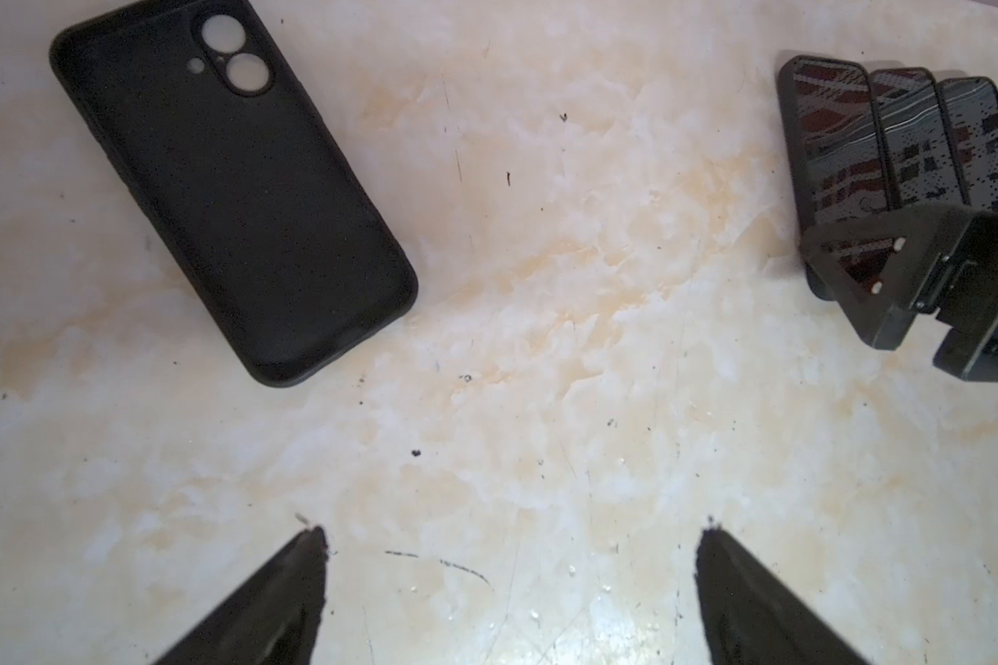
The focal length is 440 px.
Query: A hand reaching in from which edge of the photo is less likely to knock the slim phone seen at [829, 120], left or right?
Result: left
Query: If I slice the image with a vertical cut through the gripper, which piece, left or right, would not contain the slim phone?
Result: left
